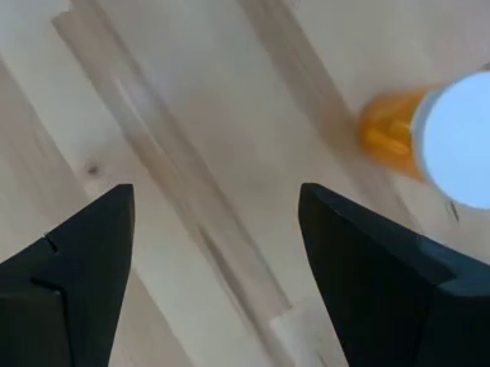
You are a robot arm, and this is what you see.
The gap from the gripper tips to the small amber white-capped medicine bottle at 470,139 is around 87 millimetres.
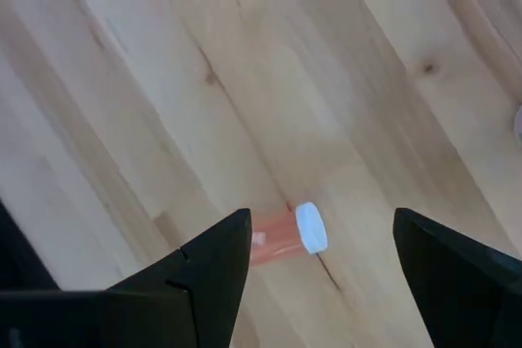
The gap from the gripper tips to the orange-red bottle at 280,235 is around 77 millimetres.
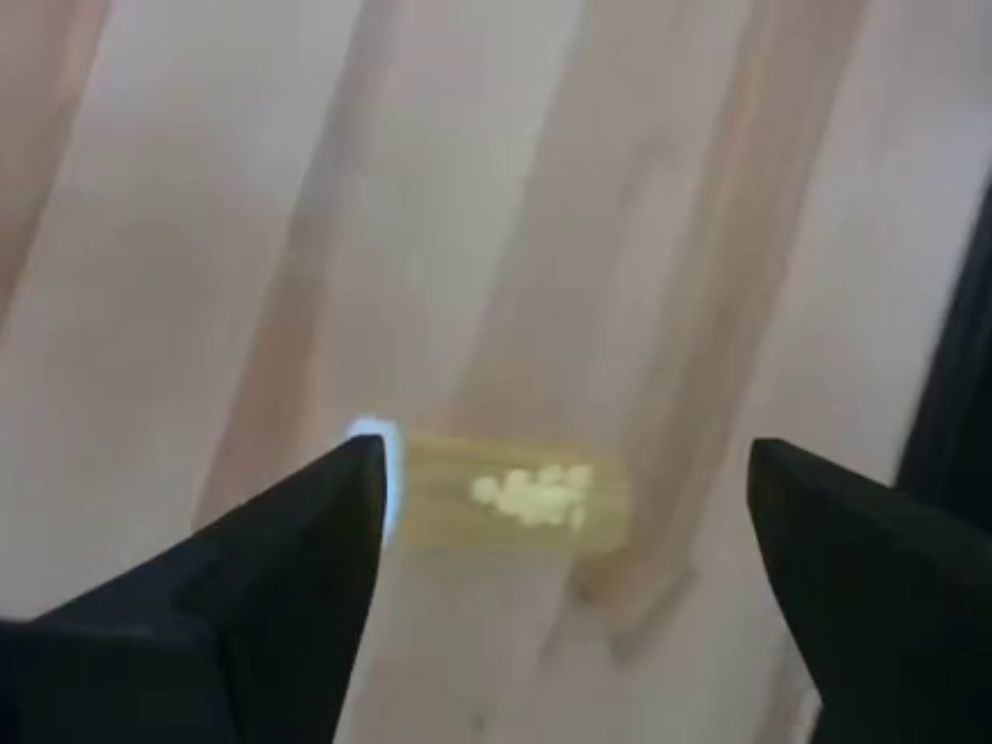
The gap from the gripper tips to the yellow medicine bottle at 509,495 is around 69 millimetres.
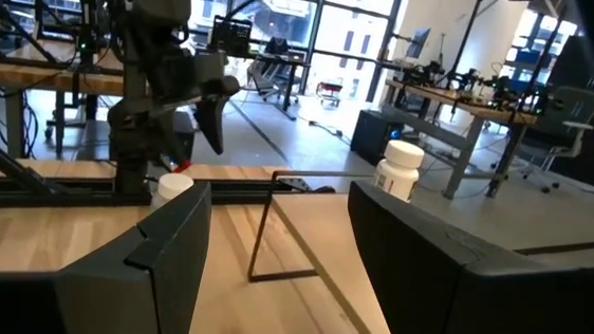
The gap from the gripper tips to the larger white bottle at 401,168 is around 336 millimetres.
